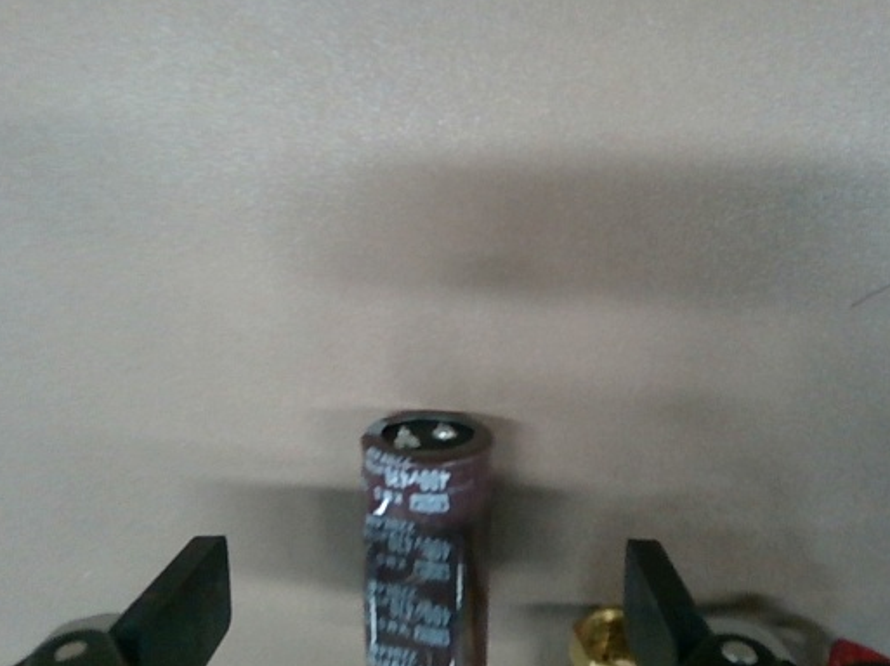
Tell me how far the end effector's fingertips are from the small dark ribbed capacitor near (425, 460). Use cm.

4.0 cm

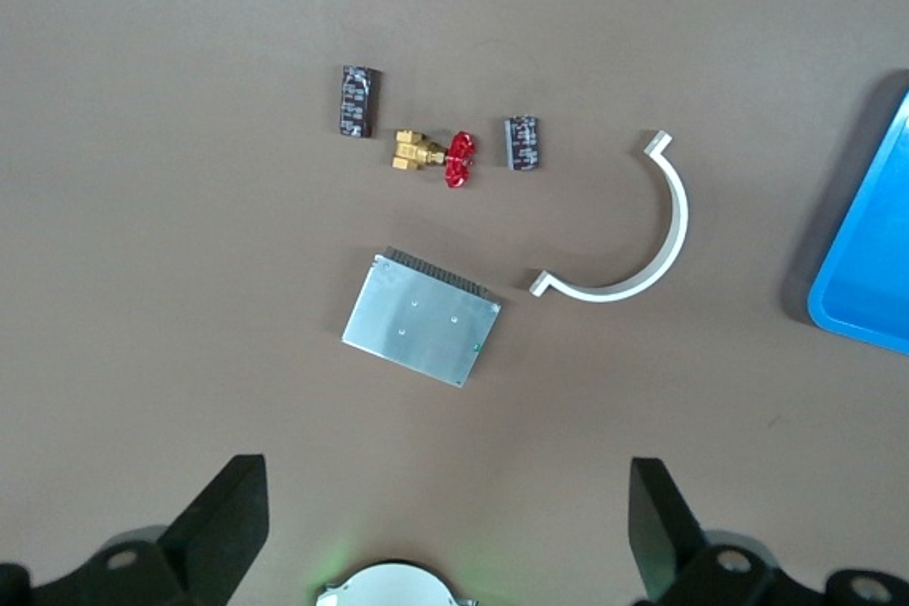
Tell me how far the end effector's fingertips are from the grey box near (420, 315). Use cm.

44.0 cm

